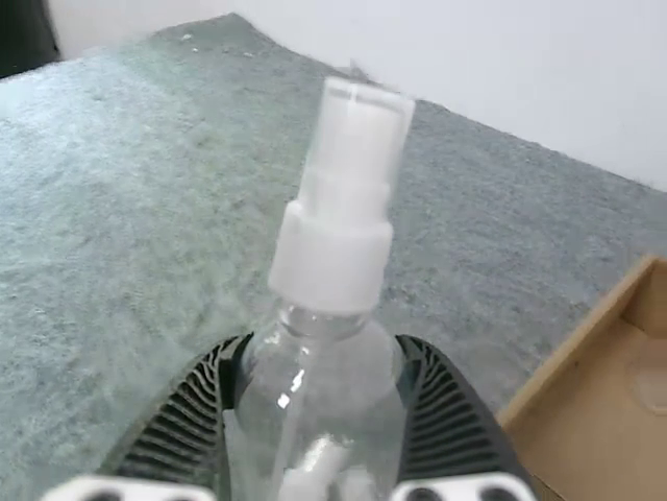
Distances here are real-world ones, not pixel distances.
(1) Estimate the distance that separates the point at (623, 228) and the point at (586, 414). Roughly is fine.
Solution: 175 millimeters.
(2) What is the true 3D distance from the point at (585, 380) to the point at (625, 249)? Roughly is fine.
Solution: 130 millimeters.
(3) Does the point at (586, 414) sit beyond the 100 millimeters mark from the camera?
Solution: Yes.
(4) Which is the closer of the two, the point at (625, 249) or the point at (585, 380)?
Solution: The point at (585, 380).
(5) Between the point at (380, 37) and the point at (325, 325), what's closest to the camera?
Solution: The point at (325, 325).
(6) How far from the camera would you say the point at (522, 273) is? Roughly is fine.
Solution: 314 millimeters.
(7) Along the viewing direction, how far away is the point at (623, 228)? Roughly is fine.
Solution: 354 millimeters.
